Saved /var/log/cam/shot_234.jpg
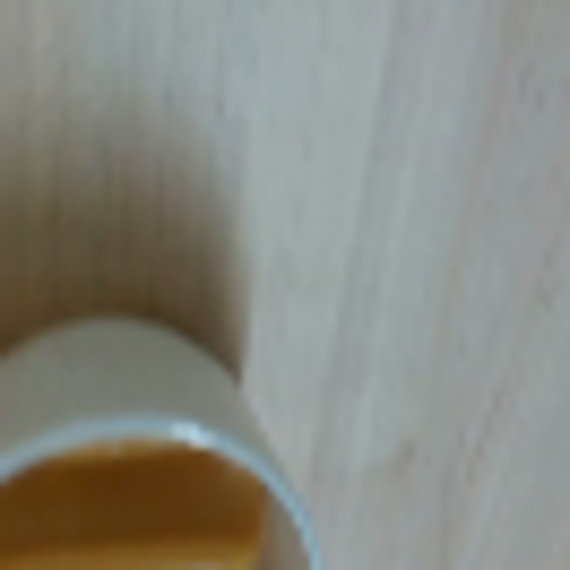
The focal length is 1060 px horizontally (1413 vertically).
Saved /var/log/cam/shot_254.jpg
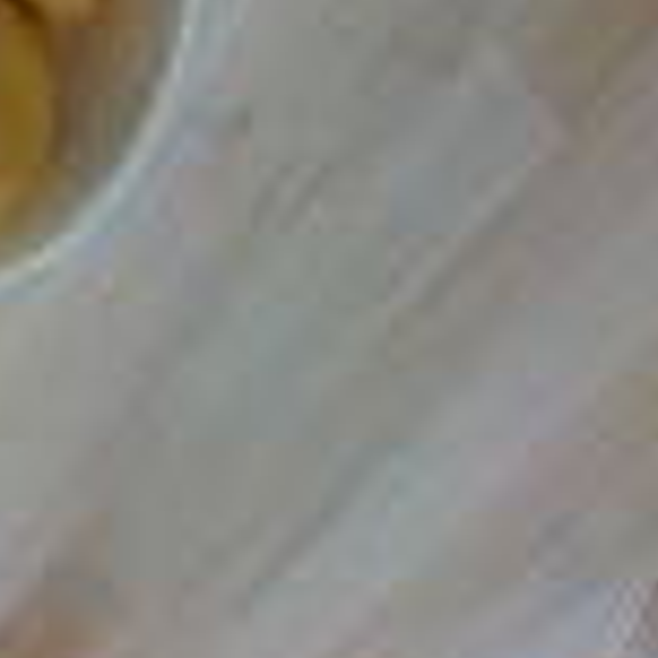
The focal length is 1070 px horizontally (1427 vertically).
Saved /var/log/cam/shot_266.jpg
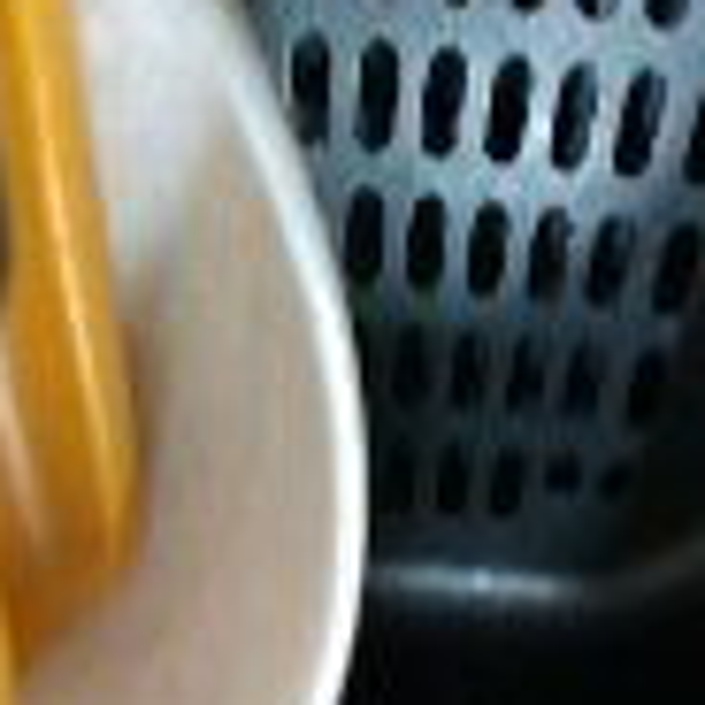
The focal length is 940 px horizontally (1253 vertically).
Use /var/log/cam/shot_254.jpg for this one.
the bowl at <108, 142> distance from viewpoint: 19.8 cm
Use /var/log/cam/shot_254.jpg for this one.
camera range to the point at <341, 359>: 29.1 cm
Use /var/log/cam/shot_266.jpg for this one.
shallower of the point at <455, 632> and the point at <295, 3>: the point at <295, 3>
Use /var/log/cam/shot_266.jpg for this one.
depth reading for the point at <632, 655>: 27.8 cm
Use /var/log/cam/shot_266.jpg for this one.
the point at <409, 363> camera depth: 25.9 cm
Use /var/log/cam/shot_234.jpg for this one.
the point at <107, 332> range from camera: 26.6 cm
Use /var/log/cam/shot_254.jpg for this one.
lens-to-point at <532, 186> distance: 27.3 cm
